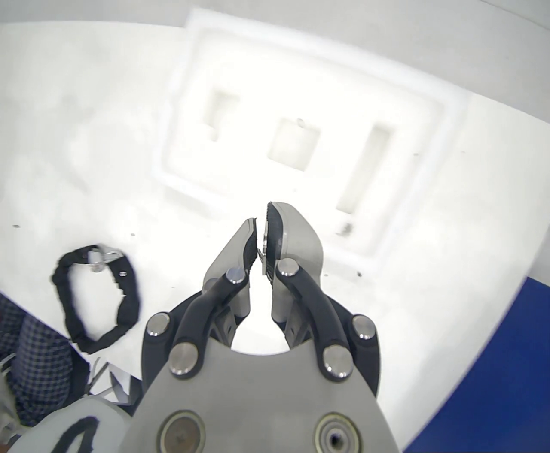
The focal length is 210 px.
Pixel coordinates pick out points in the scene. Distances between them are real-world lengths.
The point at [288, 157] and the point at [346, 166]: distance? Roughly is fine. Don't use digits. Three inches
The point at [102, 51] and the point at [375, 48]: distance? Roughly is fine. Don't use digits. Fifteen inches
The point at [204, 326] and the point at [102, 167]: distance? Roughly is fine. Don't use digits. Fifteen inches
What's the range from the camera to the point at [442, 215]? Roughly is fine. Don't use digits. Nine inches
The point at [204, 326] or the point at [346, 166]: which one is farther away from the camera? The point at [346, 166]
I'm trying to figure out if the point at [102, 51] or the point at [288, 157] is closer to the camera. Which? The point at [288, 157]
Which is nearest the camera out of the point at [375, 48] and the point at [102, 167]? The point at [375, 48]
